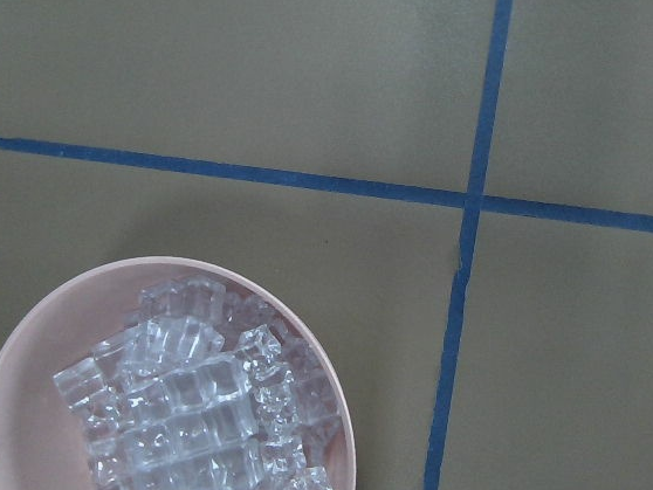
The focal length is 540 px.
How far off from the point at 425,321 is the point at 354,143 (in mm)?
125

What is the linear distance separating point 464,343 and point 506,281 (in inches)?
1.85

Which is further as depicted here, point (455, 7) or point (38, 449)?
point (455, 7)

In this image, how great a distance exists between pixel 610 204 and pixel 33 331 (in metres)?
0.340

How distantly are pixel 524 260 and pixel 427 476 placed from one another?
0.492 ft

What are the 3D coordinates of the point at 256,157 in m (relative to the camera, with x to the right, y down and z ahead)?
(-0.047, -0.059, 0.368)

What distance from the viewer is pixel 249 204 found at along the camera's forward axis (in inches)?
14.47

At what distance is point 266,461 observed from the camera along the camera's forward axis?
0.302 m

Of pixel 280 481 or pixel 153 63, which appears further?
pixel 153 63

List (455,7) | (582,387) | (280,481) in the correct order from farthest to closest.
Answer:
1. (455,7)
2. (582,387)
3. (280,481)

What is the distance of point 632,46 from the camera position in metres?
0.329

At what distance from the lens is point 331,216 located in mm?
357

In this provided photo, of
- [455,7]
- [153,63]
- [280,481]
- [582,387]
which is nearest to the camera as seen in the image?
[280,481]

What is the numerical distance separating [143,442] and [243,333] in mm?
87

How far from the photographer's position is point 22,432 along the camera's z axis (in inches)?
12.18

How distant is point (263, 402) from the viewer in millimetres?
303

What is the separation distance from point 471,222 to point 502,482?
16.3 centimetres

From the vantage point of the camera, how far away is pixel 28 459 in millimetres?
312

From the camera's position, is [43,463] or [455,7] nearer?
[43,463]

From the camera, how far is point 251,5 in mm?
374

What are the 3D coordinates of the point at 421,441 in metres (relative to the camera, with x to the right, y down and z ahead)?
(0.061, 0.125, 0.340)

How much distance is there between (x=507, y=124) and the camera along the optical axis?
340 millimetres

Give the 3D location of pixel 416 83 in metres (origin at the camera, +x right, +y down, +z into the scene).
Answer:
(0.058, -0.105, 0.351)
